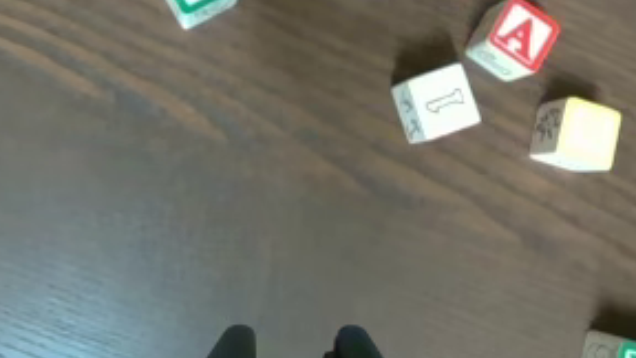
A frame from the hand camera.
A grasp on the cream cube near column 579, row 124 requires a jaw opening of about 3.8 centimeters.
